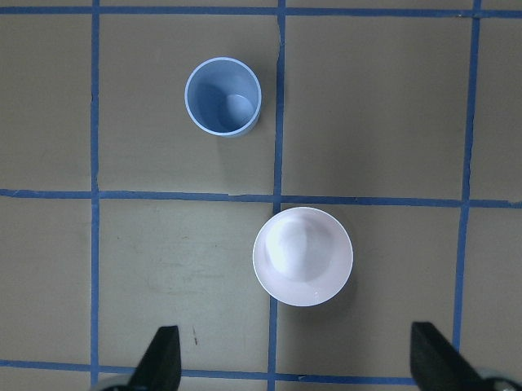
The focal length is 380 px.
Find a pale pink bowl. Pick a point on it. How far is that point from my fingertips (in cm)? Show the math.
Where the fingertips would meet: pixel (292, 332), depth ≈ 16.0 cm
Pale pink bowl: pixel (303, 257), depth ≈ 48.2 cm
Ahead = object depth − fingertip depth = 48.2 − 16.0 = 32.2 cm
Right of the fingertips ≈ 3.8 cm
Down from the fingertips ≈ 1.9 cm
Distance = √(ahead² + right² + down²) = √(32.2² + 3.8² + 1.9²) = 32.5 cm
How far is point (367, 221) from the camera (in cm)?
48.1
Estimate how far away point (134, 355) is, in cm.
50.1
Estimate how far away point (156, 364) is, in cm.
11.7
